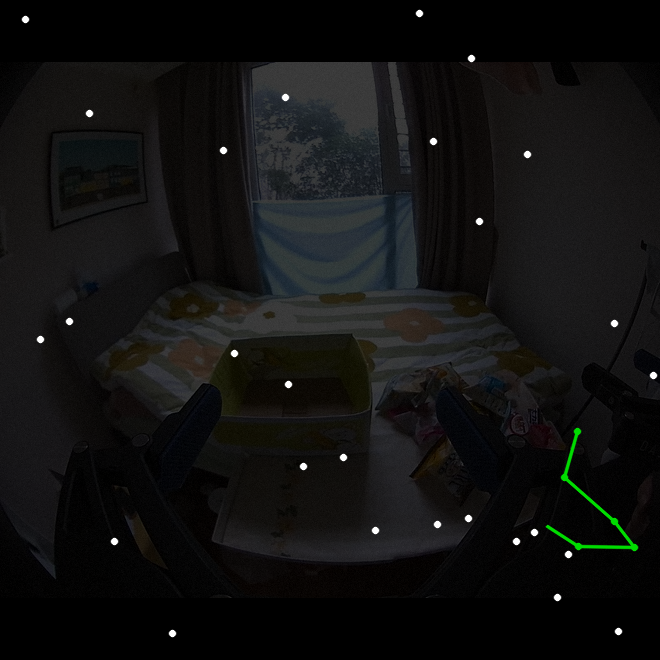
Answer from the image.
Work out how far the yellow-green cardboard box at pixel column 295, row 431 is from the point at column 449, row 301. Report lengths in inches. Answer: 49.4
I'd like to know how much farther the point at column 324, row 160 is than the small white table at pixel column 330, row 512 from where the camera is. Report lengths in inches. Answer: 45.6
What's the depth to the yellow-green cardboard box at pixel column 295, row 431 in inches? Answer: 15.1
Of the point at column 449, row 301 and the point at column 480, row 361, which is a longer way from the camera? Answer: point at column 449, row 301
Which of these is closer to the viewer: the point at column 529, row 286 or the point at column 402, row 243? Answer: point at column 529, row 286
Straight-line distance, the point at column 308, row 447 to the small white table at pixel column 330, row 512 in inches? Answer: 5.0
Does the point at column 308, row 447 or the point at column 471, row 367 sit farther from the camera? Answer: point at column 471, row 367
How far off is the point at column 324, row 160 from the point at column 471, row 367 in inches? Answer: 59.1
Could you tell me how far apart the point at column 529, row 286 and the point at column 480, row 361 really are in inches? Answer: 23.5
